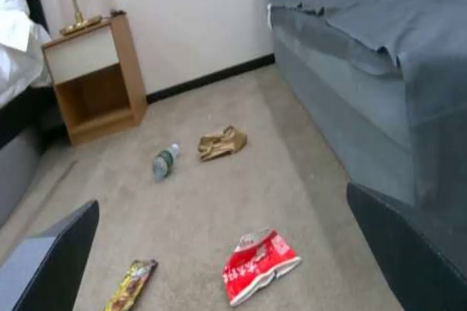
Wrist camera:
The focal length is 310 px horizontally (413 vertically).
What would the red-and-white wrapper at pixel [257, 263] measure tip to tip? Estimated 15.5 centimeters.
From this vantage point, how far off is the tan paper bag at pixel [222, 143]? Looks like 113.0 centimeters.
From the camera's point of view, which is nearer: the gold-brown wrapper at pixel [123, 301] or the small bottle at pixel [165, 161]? The gold-brown wrapper, I think.
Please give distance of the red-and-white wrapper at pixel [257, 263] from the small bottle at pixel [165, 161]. The distance is about 54.7 centimeters.
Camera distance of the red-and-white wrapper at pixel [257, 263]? Looks like 64.9 centimeters.
